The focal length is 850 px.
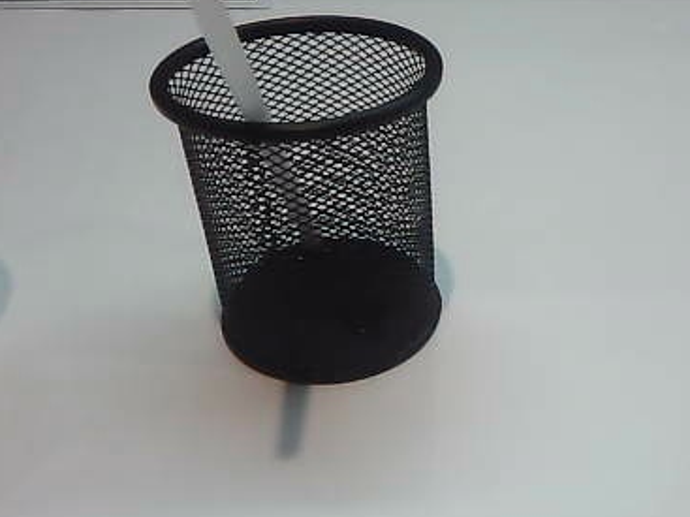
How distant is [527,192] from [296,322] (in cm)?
15.2

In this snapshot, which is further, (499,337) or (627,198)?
(627,198)

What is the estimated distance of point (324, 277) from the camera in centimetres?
28.8

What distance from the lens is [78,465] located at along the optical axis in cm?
28.2

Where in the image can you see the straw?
(194, 0)

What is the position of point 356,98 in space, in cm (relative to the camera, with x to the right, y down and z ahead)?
(0.4, -5.8, 31.7)

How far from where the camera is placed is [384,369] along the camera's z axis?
304mm

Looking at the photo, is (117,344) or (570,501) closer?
(570,501)

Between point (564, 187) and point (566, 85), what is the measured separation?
0.117 m

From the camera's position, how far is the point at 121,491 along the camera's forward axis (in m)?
0.271

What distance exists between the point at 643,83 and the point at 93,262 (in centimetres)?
31.5

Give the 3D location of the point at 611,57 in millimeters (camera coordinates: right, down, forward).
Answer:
(163, -124, 519)

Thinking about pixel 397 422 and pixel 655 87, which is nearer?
pixel 397 422

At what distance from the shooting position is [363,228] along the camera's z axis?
279mm

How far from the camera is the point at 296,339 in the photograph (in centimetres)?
30.1

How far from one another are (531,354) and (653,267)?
0.076m

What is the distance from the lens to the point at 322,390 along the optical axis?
0.300 meters

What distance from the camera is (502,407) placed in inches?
11.19
